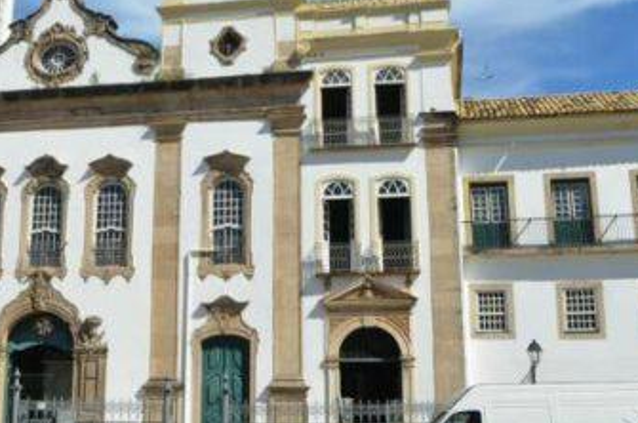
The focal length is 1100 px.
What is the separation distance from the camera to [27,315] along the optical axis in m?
27.7

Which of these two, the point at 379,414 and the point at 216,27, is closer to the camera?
the point at 379,414

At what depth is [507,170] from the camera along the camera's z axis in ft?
89.7

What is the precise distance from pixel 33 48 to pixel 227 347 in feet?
32.9

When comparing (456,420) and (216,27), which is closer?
(456,420)

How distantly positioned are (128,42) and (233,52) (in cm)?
300

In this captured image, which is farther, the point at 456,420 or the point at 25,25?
the point at 25,25

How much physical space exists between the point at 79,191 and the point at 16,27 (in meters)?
5.26

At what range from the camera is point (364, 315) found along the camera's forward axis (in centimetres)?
2618

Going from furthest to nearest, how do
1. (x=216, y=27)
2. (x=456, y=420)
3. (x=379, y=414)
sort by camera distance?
(x=216, y=27), (x=379, y=414), (x=456, y=420)

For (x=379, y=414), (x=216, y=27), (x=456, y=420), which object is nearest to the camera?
(x=456, y=420)

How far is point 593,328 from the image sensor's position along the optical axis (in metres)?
26.2

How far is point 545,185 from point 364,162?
435 centimetres

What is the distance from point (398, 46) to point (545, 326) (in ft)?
25.0

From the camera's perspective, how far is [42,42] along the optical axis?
96.9 feet

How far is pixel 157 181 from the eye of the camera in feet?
91.5

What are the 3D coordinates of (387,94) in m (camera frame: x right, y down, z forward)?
(1.71, -2.96, 27.78)

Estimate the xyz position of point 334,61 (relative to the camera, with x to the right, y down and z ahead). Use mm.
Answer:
(382, -3834, 28100)

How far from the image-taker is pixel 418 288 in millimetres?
26200

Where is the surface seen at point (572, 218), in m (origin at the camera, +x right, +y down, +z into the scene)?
(5.99, 0.13, 26.96)

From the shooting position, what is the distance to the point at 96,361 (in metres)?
27.0

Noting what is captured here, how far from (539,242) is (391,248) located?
3.50m

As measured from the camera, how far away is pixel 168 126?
28.2 m
